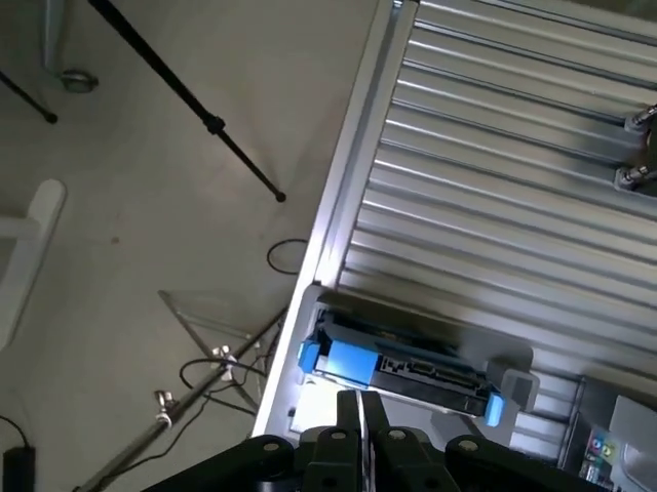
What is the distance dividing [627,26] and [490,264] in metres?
0.255

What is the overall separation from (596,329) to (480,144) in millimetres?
201

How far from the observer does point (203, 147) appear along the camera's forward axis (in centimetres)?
124.6

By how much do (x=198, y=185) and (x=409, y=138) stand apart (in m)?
0.989

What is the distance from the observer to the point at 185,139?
1251 mm

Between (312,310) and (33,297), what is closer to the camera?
(312,310)

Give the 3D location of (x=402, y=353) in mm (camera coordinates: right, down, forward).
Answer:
(45, 62, 242)

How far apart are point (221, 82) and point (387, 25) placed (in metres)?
1.000

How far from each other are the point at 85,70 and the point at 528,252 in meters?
1.441

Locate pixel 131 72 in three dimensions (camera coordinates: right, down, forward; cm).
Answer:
(-62.1, -56.8, 127.0)

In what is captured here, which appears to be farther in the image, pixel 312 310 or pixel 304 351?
pixel 312 310

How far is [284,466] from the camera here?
0.324 feet

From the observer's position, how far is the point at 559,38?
375 millimetres

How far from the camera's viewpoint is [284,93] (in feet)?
4.059

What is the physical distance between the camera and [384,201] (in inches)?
14.88

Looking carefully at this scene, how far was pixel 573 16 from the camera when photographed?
1.228 ft

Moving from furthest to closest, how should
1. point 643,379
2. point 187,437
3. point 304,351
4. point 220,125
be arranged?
point 187,437
point 220,125
point 643,379
point 304,351

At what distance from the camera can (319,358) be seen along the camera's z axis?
22.3 centimetres

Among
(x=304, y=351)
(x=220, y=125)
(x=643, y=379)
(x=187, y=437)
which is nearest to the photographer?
(x=304, y=351)

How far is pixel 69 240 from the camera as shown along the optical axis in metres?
1.250

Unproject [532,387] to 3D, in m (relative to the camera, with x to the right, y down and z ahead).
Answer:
(0.167, 0.112, 0.326)

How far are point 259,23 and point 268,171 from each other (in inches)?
18.61

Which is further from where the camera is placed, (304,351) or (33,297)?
(33,297)
